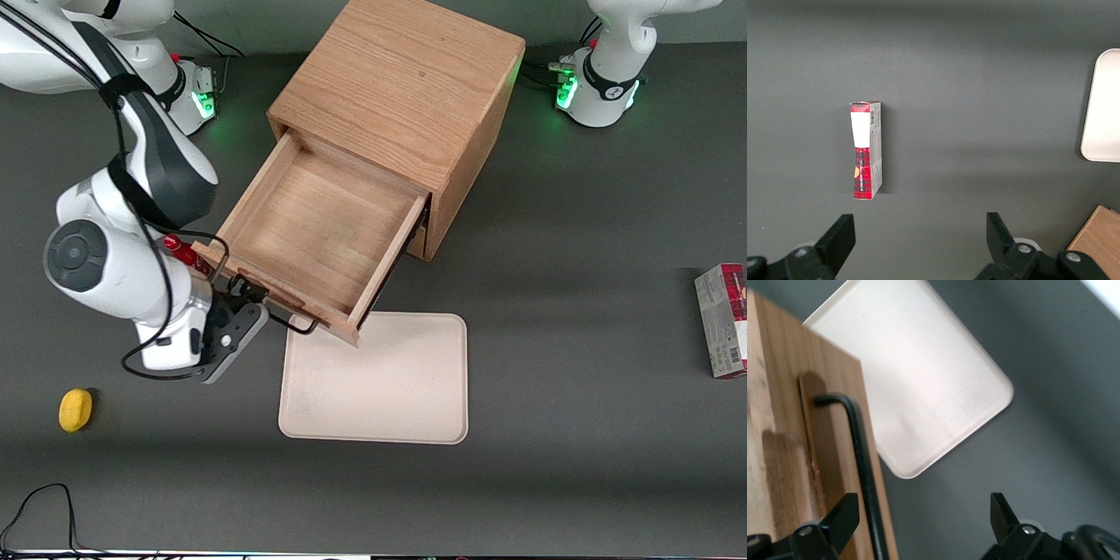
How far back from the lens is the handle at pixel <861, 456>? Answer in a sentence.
I'd estimate 17.4 cm.
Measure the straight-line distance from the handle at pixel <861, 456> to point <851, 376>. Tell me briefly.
~11.1 cm
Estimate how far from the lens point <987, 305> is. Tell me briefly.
41.9 cm.
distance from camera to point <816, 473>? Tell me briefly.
About 16.1 cm from the camera.
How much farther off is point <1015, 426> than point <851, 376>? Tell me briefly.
Something like 16.6 cm.
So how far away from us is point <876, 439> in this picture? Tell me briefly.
Approximately 45.3 cm.
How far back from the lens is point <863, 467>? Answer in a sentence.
That's 17.2 cm.
